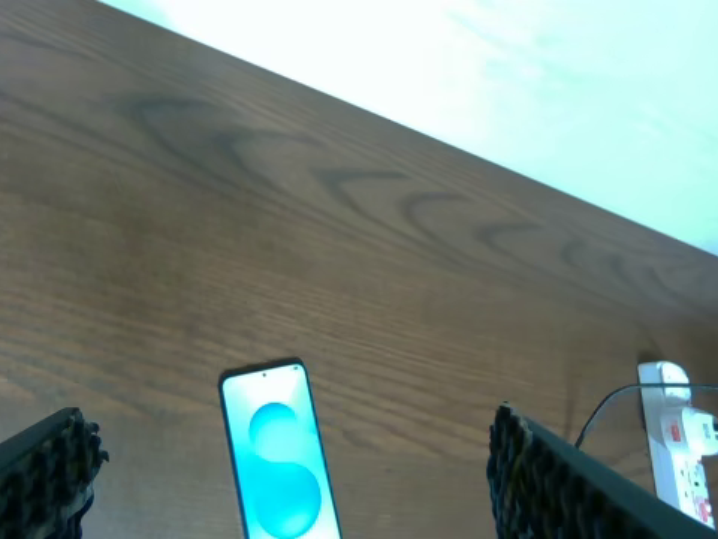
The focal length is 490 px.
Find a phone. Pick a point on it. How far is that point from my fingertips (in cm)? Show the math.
Where the fingertips would meet: pixel (293, 442), depth ≈ 9.5 cm
Phone: pixel (286, 499), depth ≈ 37.3 cm
Forward = object depth − fingertip depth = 37.3 − 9.5 = 27.8 cm
Right of the fingertips ≈ -0.8 cm
Down from the fingertips ≈ 14.3 cm
Distance = √(forward² + right² + down²) = √(27.8² + (-0.8)² + 14.3²) = 31.3 cm
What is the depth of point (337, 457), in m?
0.41
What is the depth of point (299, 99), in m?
0.51
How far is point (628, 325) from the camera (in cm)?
61.5
